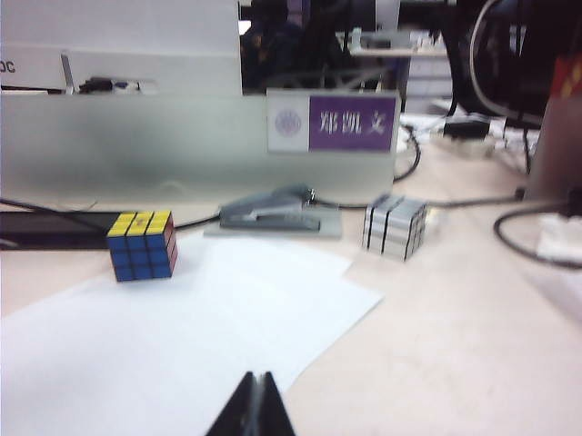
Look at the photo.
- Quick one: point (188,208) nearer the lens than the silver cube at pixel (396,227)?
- No
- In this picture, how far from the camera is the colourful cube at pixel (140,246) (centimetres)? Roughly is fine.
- 43 centimetres
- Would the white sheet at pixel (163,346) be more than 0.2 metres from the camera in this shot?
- Yes
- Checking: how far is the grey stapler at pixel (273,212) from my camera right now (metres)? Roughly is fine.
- 0.55 metres
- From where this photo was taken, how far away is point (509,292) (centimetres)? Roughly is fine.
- 42 centimetres
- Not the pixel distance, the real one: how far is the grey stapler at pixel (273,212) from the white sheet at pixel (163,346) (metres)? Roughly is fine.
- 0.24 metres
